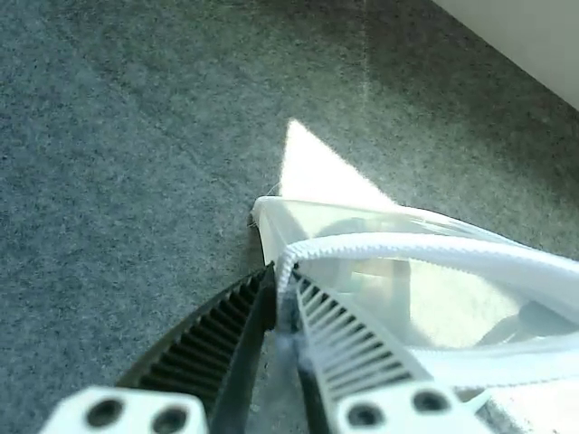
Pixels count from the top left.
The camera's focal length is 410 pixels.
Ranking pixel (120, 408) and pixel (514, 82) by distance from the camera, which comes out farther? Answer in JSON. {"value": "pixel (514, 82)"}
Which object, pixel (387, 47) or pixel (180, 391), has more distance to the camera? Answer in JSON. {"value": "pixel (387, 47)"}
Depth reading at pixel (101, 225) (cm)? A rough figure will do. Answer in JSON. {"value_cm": 29}
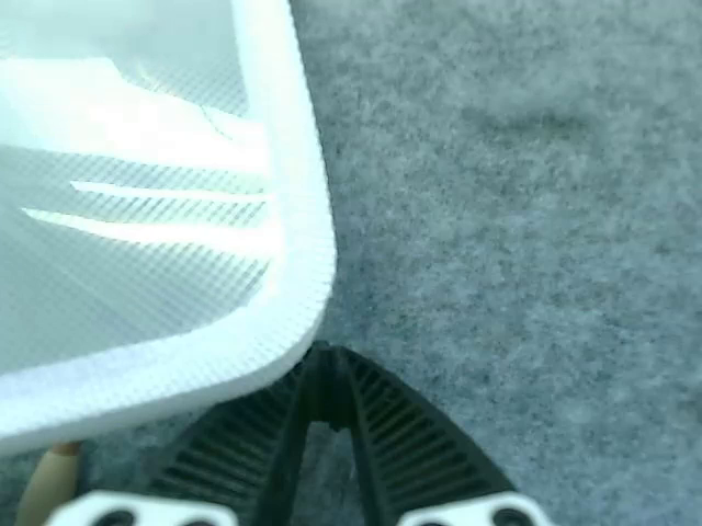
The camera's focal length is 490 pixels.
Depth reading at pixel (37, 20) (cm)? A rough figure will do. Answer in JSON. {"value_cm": 14}
